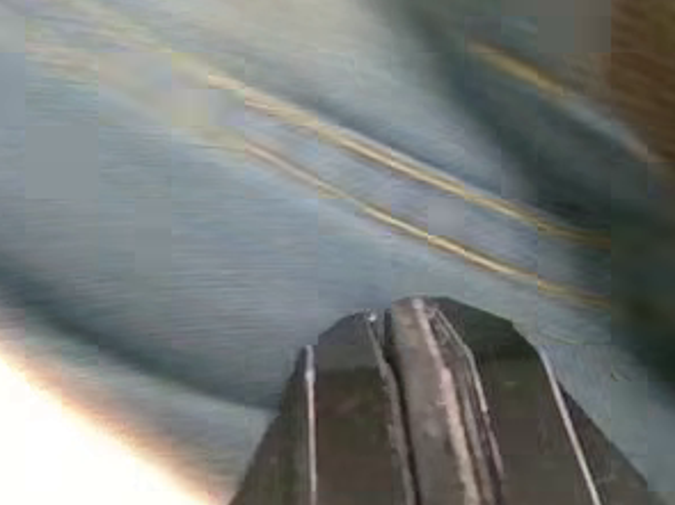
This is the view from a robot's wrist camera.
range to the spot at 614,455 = 67 mm
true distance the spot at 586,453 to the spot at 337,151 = 55 mm
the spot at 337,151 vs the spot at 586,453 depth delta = 44 mm
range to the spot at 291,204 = 106 mm
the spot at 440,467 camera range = 64 mm
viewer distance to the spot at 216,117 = 109 mm
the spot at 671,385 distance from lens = 107 mm
